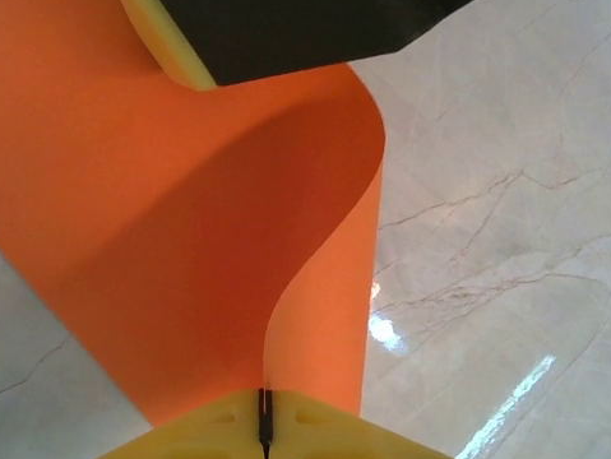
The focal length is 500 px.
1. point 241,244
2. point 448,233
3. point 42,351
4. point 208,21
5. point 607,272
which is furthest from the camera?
point 607,272

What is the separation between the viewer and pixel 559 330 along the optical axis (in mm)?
185

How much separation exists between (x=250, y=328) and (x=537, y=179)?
0.116 m

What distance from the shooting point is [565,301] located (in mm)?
186

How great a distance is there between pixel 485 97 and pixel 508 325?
3.02 inches

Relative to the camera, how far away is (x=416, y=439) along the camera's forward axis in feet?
0.511

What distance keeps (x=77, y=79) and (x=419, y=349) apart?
0.400ft

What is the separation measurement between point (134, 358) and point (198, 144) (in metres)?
0.055

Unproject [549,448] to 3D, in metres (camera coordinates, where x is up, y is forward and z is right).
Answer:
(-0.077, 0.181, 0.085)

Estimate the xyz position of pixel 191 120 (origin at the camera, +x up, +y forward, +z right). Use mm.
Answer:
(28, 125, -29)

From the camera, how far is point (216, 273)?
0.418 ft

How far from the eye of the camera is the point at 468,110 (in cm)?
16.7

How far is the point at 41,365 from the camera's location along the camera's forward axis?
109 millimetres

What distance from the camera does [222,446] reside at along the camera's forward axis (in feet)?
0.225

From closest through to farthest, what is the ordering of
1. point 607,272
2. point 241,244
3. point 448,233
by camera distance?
1. point 241,244
2. point 448,233
3. point 607,272

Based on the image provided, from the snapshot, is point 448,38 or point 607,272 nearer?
point 448,38

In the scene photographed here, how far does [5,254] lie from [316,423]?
0.255 feet

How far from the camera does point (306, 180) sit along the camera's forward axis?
139mm

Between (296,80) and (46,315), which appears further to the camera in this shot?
(296,80)

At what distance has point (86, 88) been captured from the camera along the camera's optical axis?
11.3cm

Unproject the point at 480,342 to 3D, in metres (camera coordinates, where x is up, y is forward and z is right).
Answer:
(-0.037, 0.168, 0.057)

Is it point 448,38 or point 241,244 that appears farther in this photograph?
point 448,38

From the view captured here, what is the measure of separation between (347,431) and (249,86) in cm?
9.2
